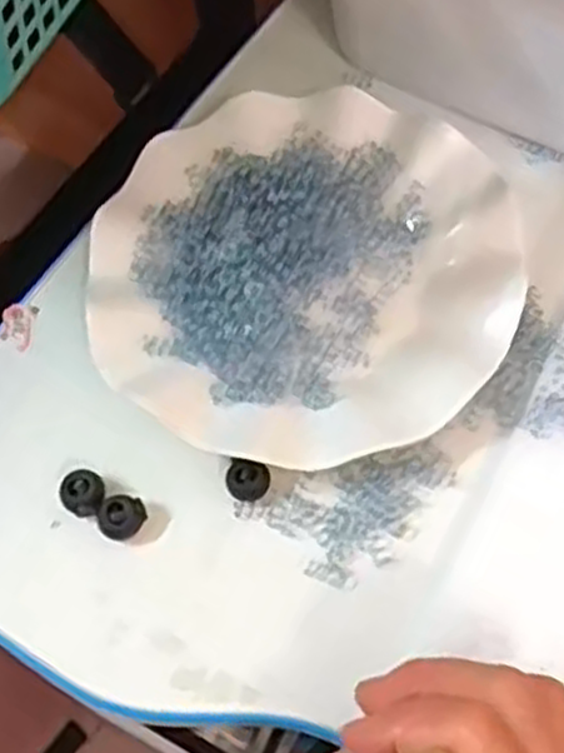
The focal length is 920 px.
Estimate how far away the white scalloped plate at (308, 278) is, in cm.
40.5
